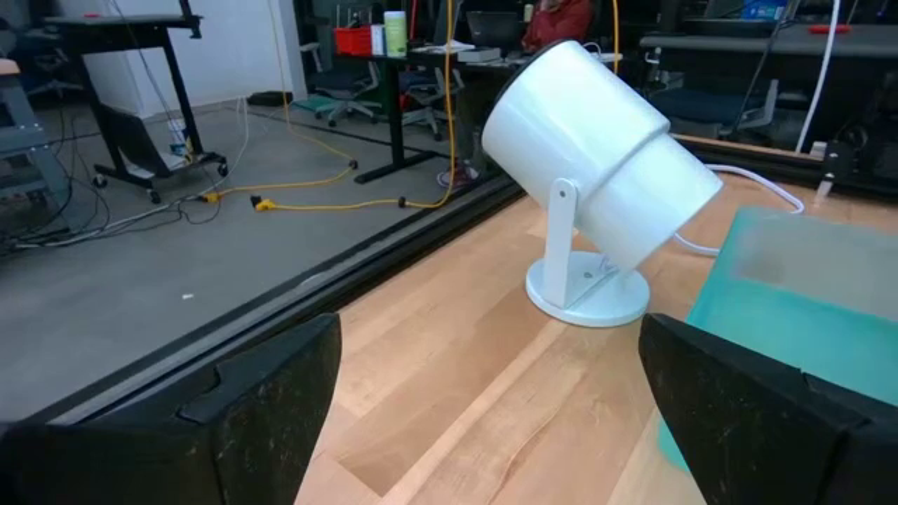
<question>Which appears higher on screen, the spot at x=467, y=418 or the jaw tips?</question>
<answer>In the photo, the jaw tips appear higher than the spot at x=467, y=418.</answer>
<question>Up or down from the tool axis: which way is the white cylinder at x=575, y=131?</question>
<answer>You'd move up.</answer>
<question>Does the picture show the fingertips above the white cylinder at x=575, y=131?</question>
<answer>No.</answer>
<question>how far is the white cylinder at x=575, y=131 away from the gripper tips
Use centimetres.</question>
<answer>22.9 centimeters in a straight line.</answer>
